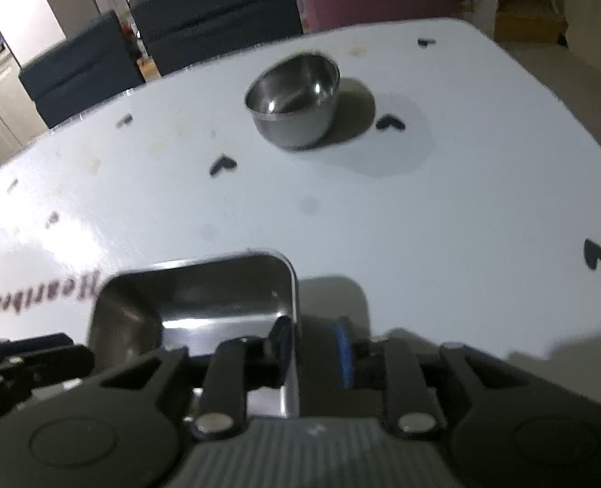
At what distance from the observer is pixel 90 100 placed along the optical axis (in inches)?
31.01

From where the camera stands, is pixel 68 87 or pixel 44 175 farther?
pixel 68 87

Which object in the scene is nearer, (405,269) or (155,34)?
(405,269)

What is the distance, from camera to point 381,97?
0.32 meters

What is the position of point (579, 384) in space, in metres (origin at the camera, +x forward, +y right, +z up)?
(0.146, 0.171, -0.087)

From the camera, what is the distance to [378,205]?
0.25 meters

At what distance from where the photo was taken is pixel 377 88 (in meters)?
0.33

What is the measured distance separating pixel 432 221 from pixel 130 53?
2.858ft

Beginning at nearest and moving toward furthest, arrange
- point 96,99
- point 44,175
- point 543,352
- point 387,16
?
1. point 543,352
2. point 44,175
3. point 96,99
4. point 387,16

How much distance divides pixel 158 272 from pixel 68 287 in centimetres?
17.5

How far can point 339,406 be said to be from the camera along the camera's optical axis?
16.6 centimetres

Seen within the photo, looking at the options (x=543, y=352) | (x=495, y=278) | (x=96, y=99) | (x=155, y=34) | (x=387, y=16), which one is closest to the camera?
(x=543, y=352)

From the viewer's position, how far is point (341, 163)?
0.912 feet

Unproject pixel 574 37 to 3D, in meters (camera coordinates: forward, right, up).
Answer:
(1.422, 1.824, 1.406)

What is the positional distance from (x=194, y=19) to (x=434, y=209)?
0.75 meters

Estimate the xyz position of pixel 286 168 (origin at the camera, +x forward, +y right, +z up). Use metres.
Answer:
(0.288, -0.013, 0.065)

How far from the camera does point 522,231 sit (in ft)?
0.69

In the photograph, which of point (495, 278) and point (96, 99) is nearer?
point (495, 278)

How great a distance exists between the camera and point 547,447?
0.04 meters

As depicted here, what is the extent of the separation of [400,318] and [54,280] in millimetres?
321

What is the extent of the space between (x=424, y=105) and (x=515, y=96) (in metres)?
0.11

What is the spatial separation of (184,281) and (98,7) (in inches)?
100.36

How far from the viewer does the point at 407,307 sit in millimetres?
202
